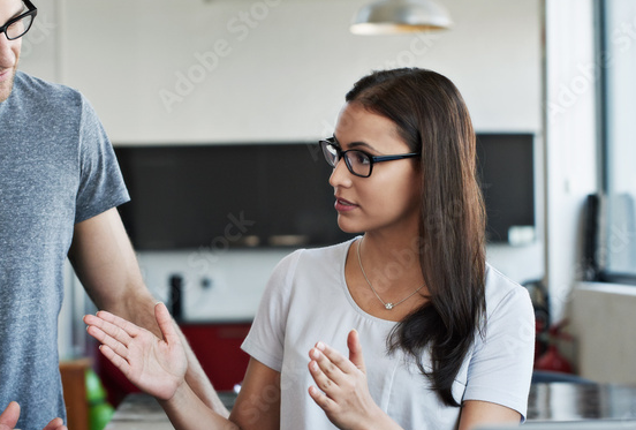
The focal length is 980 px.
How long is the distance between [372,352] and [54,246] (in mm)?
683

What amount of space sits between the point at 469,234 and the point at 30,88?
37.1 inches

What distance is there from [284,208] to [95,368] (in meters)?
1.81

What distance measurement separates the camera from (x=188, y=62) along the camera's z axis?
738 cm

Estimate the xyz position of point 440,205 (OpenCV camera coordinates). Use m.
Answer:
(0.21, -0.02, 1.71)

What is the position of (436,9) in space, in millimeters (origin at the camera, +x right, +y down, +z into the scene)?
(616, -1069, 5203)

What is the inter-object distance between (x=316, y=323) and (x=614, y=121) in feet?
15.7

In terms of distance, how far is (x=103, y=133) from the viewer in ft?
6.84

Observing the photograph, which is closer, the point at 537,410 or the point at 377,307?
the point at 377,307

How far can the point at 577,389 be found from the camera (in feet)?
10.0

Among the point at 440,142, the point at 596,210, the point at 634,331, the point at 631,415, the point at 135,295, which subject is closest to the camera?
the point at 440,142

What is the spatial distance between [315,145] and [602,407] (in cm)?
464

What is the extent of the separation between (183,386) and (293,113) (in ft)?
18.9

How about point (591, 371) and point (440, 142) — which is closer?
point (440, 142)

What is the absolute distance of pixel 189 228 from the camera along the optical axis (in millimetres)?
7186

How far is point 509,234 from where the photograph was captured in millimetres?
7241

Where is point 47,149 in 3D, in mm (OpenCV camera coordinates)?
(-539, -131, 1943)

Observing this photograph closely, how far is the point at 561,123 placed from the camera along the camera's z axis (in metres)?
6.26

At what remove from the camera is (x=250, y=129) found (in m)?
7.37

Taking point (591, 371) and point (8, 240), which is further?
point (591, 371)

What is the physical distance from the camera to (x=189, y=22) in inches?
293

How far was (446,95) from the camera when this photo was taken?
5.72ft

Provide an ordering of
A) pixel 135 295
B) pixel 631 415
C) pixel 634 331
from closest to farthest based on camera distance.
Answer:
pixel 135 295 → pixel 631 415 → pixel 634 331
